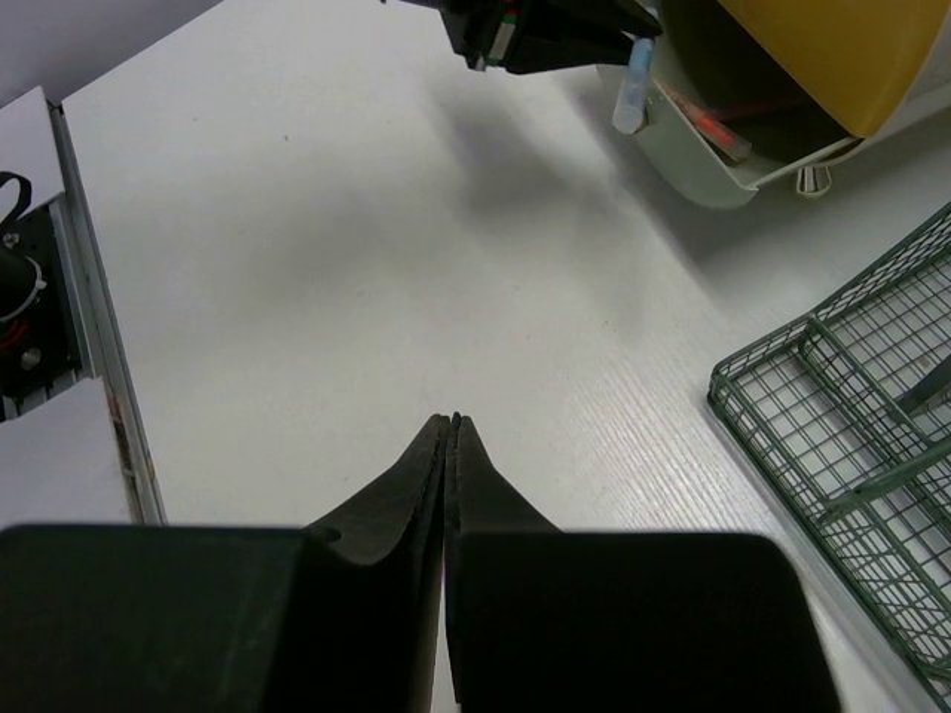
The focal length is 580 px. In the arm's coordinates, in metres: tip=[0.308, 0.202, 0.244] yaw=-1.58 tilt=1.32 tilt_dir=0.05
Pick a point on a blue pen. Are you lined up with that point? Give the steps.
Blue pen: pixel (635, 85)
Spot straight below the gripper: (547, 547)
Offset right in the picture ≈ 0.071 m
Offset up in the picture ≈ 0.222 m
Picture right, in the arm's axes = (cos(yaw), sin(yaw)) = (cos(-1.58), sin(-1.58)) = (-0.009, -1.000)
Picture up, in the arm's axes = (-sin(yaw), cos(yaw)) = (1.000, -0.009)
Move = offset right · picture right + offset up · picture up = 0.071 · (-0.009, -1.000) + 0.222 · (1.000, -0.009) = (0.221, -0.073) m
Target = tip + move = (0.308, 0.202) + (0.221, -0.073) = (0.529, 0.129) m
Length of the move = √(0.221² + (-0.073)²) = 0.233 m
Lined up (within 0.02 m)? 0.233 ≥ 0.02, so no
